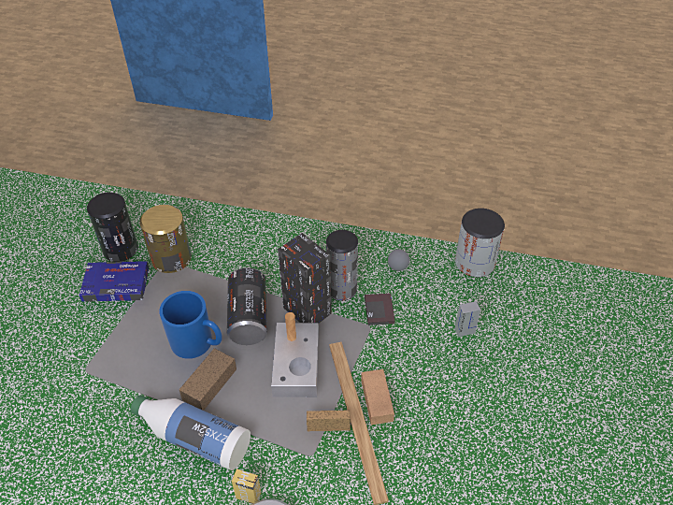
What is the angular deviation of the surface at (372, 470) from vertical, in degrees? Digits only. 90
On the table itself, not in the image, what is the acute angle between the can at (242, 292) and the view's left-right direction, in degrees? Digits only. 85
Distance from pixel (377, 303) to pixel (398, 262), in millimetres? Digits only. 89
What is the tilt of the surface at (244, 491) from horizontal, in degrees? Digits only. 90
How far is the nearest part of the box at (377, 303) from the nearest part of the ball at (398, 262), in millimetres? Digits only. 52
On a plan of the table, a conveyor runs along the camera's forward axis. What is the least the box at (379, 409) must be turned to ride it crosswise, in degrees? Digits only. 81
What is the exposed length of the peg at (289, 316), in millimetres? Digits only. 57
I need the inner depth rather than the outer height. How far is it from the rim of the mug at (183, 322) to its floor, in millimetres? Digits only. 88
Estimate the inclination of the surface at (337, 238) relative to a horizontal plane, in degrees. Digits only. 0
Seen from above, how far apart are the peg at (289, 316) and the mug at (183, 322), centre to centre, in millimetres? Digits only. 173
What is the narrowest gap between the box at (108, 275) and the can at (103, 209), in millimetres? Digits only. 15
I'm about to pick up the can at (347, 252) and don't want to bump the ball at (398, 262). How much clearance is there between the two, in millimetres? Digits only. 70
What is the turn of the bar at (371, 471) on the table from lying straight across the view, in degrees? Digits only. 77
